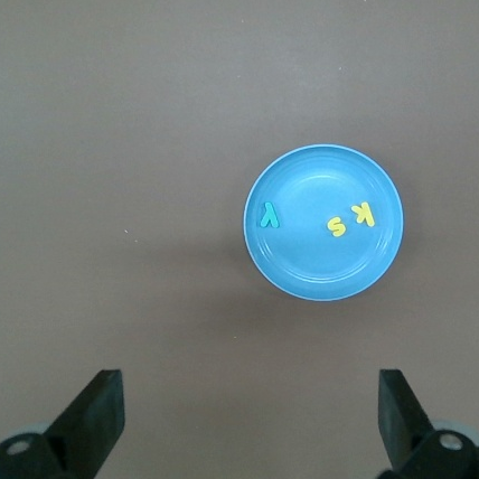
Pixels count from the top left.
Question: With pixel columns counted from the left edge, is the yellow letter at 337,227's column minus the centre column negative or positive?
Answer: positive

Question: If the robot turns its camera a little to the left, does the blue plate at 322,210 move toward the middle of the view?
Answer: no

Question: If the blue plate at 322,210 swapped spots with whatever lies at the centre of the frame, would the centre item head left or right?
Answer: right

